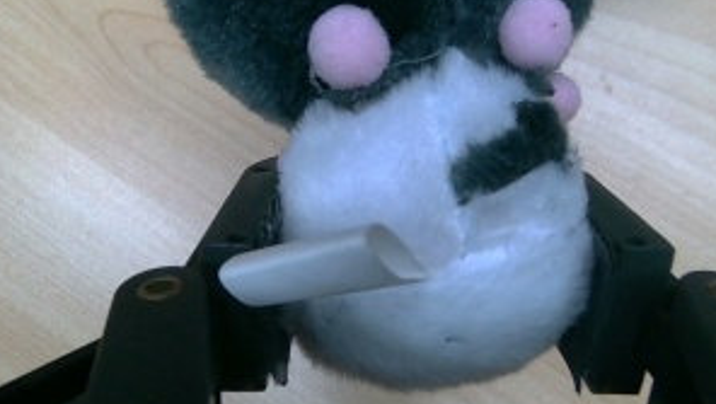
I need to know which is nearer the camera, point (100, 122) or point (538, 64). Answer: point (538, 64)
Less than 12 inches from the camera: is that where point (206, 156) is? Answer: yes
Depth to point (528, 206), please. Answer: around 2.4 inches
Which lies at a shorter distance from the camera: point (443, 153) or point (685, 119)? Answer: point (443, 153)
Say how far point (100, 122) is from point (634, 143). Answer: around 7.6 inches
Measure point (206, 156) to point (538, 64), straight line. Answer: around 6.0 inches
Calculate the distance from point (443, 153) to point (528, 206). Answer: around 0.5 inches
